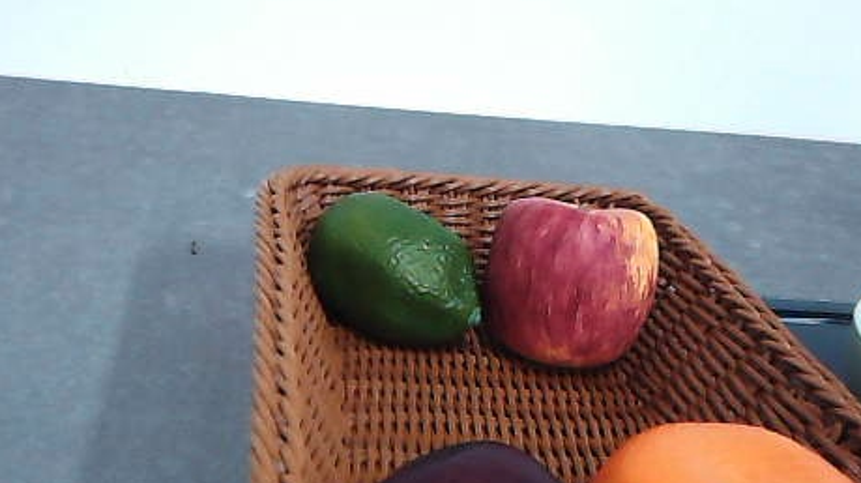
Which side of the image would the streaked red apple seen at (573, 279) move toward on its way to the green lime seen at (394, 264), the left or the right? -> left
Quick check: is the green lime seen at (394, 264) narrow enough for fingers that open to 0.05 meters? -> no
